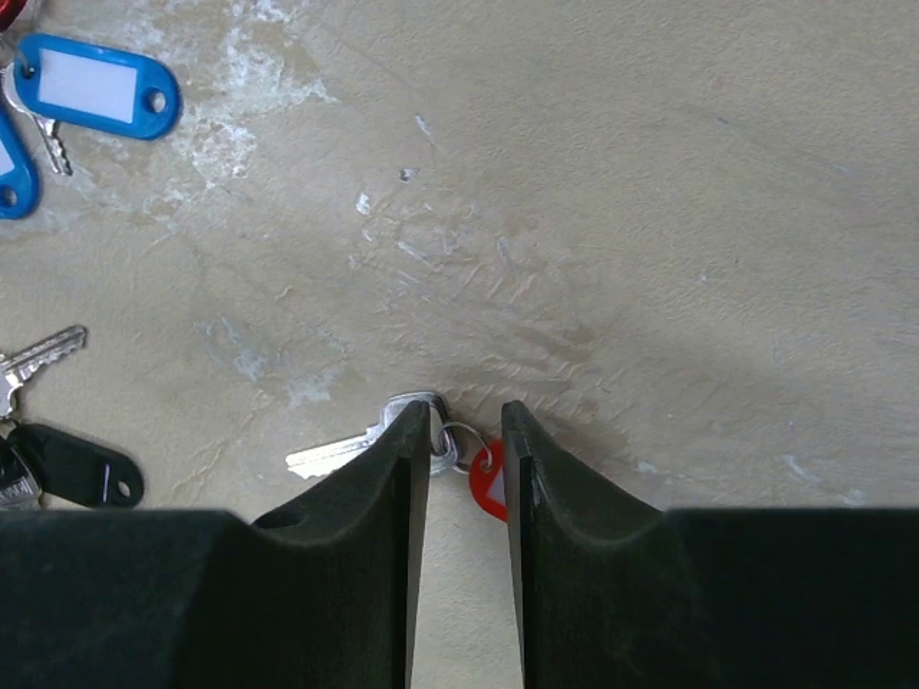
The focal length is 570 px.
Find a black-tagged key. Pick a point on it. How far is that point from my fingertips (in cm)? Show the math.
Where the fingertips would meet: pixel (464, 412), depth ≈ 15.0 cm
Black-tagged key: pixel (75, 470), depth ≈ 18.0 cm
Ahead = object depth − fingertip depth = 18.0 − 15.0 = 3.0 cm
Right of the fingertips ≈ -12.6 cm
Down from the fingertips ≈ 2.2 cm
Total distance = √(ahead² + right² + down²) = √(3.0² + (-12.6)² + 2.2²) = 13.1 cm
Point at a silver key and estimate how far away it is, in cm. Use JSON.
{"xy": [17, 366], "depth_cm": 17.7}
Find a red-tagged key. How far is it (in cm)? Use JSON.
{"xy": [486, 480], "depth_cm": 15.5}
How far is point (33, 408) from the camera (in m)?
0.18
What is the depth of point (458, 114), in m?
0.14
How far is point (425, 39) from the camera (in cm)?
14.3
